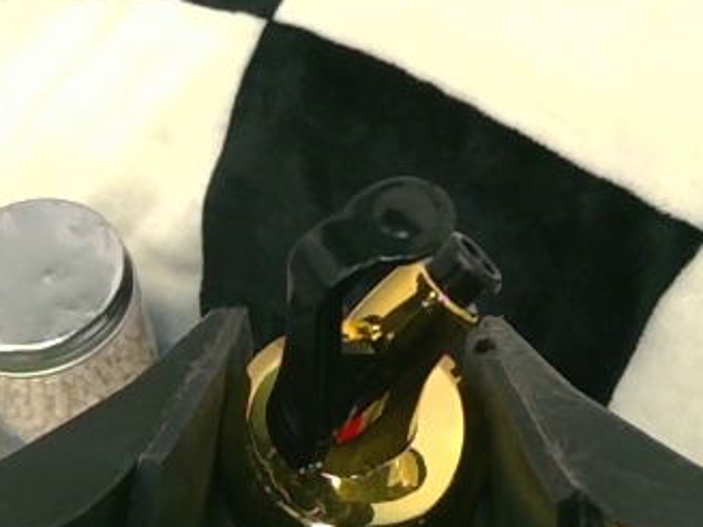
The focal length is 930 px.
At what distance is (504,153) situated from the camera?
0.872 ft

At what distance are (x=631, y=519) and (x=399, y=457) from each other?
4.3cm

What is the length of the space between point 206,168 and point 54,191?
0.069 meters

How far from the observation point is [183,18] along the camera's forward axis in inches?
12.62

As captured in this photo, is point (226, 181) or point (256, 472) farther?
point (226, 181)

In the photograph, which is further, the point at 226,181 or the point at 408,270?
the point at 226,181

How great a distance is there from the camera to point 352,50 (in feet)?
0.937

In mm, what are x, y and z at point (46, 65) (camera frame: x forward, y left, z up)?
(355, 117, 76)

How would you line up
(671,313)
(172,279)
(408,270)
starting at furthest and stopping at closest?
(172,279) > (671,313) > (408,270)

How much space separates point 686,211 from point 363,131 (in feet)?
0.320

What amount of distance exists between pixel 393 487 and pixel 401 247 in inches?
1.41

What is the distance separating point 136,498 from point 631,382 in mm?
206

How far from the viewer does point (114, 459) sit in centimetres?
8.8

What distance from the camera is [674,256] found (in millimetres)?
247

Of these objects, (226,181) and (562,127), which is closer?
(562,127)

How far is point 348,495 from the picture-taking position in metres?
0.108

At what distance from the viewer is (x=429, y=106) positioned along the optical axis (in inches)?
10.81

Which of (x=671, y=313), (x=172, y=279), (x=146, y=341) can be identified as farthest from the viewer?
(x=172, y=279)

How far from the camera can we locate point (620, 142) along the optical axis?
0.835 ft

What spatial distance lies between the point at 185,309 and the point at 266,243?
0.056m

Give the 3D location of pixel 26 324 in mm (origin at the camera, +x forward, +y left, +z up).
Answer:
(270, 93, -17)

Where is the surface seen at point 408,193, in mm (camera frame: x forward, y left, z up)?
(87, -5, 7)

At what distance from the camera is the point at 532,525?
0.084m
